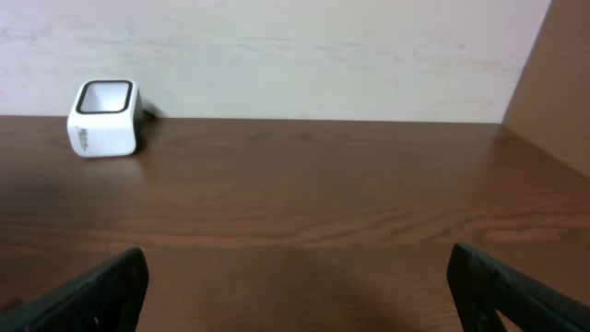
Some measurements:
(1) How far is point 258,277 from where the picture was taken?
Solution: 284 mm
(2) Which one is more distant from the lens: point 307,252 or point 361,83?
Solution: Point 361,83
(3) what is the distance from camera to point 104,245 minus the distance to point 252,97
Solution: -276 mm
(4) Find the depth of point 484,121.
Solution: 648 mm
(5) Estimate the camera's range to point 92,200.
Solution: 366 mm
